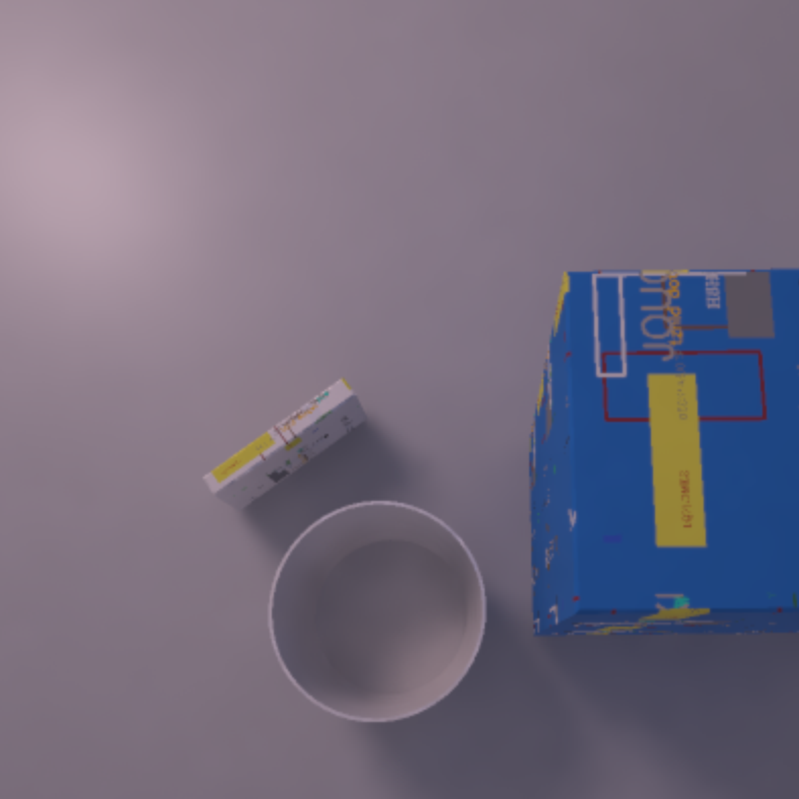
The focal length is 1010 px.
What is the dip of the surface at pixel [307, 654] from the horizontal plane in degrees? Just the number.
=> 81
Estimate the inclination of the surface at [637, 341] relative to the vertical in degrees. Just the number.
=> 90
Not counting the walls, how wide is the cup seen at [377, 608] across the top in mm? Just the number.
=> 67
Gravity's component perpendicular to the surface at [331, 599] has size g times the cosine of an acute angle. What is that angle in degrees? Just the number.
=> 1
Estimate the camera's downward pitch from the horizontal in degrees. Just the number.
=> 75
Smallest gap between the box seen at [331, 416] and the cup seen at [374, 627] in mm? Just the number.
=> 32
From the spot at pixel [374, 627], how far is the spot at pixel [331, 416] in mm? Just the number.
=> 78
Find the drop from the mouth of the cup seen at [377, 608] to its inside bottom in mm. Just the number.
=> 49
